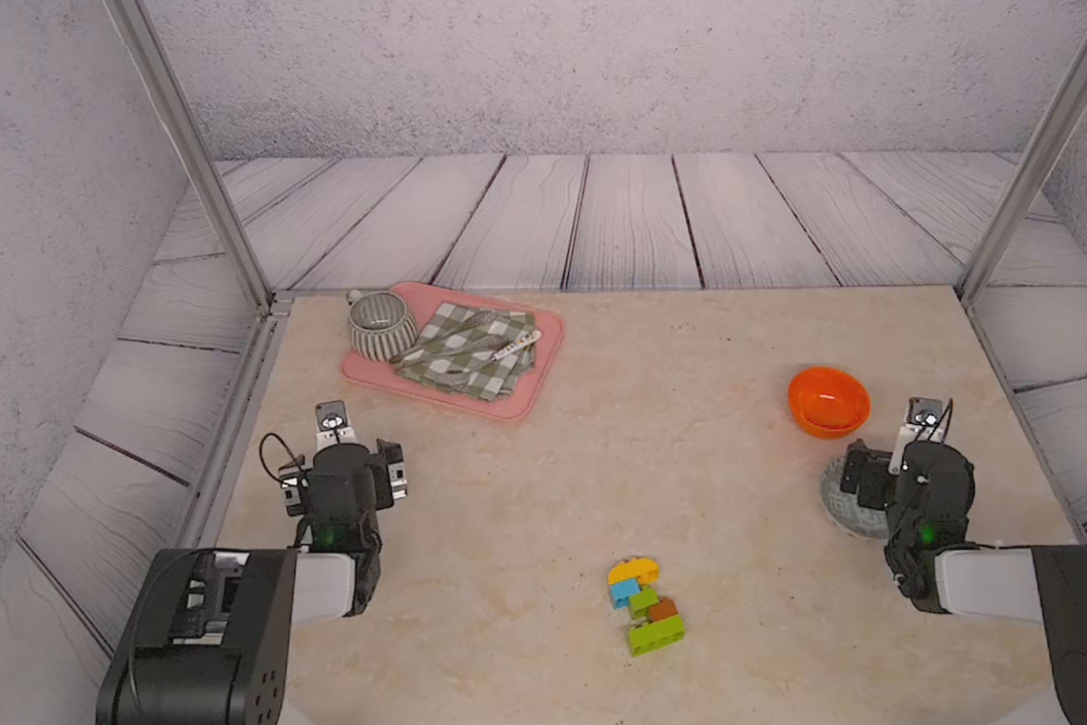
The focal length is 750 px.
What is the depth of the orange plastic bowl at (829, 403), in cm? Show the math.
Actual size ≈ 10.7 cm
Opposite edges: (829, 366), (829, 440)
Size in the image = 440 - 366 = 74 px
Depth = focal length × actual size / size in the image = 750 × 10.7 / 74 = 108.4 cm
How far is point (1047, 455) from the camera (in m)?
1.079
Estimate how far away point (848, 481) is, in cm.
91.0
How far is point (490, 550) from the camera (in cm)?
94.9
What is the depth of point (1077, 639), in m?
0.478
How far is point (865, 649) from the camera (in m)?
0.860
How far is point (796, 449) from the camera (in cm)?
103.8
